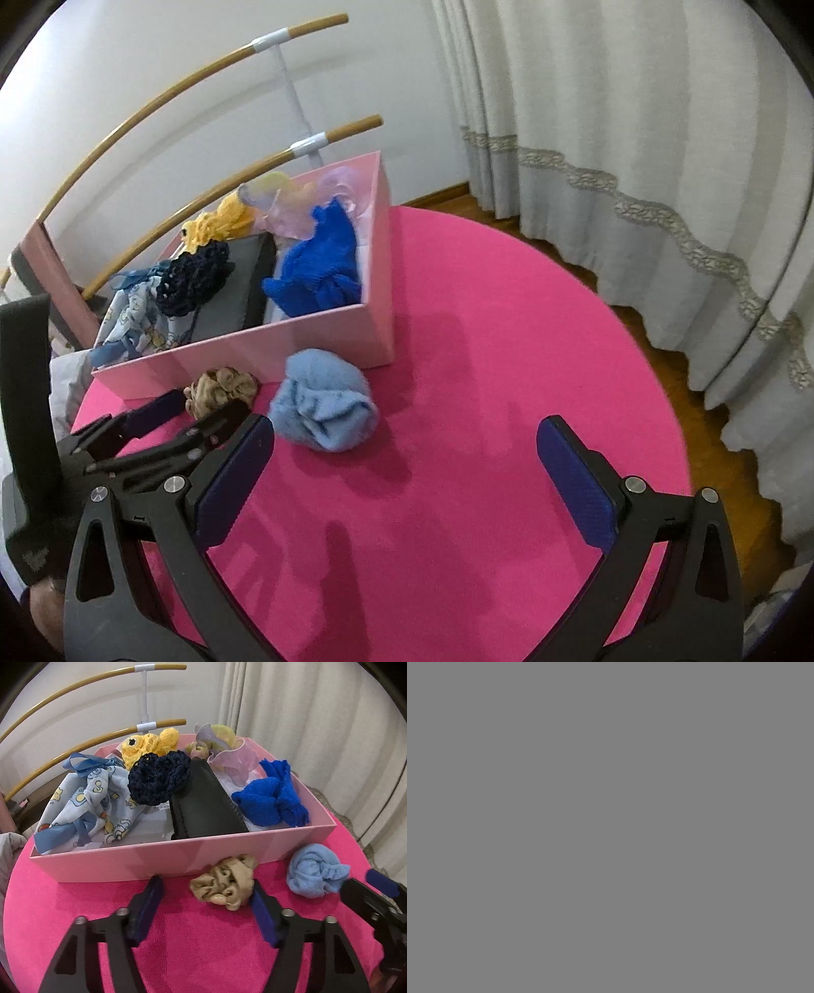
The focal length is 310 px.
Between the round table near (x=508, y=331) and the brown wood floor near (x=672, y=368), the object deeper in the scene is the brown wood floor.
Depth comparison of the spot at (x=259, y=337) and the spot at (x=186, y=177): the farther is the spot at (x=186, y=177).
The brown wood floor near (x=672, y=368) lies at a distance from the round table near (x=508, y=331) of about 1035 millimeters.
The Euclidean distance from the spot at (x=259, y=337) to the spot at (x=234, y=185) measures 1128 millimeters.
